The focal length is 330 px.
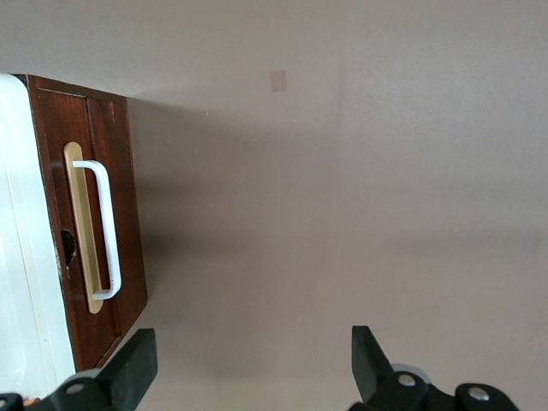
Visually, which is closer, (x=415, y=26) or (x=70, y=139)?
(x=70, y=139)

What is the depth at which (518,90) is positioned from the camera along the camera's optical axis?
503 millimetres

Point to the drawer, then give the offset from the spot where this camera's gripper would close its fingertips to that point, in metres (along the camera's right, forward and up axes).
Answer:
(116,154), offset (-0.217, 0.308, 0.132)

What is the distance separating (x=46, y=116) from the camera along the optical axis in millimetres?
334

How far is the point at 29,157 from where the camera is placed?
1.024ft

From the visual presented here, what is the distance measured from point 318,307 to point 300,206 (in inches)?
7.45

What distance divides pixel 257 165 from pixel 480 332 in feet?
1.672

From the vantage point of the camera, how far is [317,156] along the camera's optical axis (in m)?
0.526

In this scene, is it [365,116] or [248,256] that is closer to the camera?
[365,116]

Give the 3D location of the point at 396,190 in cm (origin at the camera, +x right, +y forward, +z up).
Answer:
(19.6, 54.1, 3.2)

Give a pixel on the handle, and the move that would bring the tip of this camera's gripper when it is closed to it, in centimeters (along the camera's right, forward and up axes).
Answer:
(108, 224), offset (-19.4, 24.2, 3.4)

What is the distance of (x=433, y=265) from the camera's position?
1.886 feet

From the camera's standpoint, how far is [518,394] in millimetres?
642

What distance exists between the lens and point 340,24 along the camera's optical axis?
48.0cm

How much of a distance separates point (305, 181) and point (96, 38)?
0.377 m

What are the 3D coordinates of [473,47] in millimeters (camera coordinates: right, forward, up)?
(292, 488, 241)

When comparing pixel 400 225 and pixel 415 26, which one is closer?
pixel 415 26

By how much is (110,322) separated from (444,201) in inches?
21.32

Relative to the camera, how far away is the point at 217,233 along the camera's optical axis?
55.7 centimetres
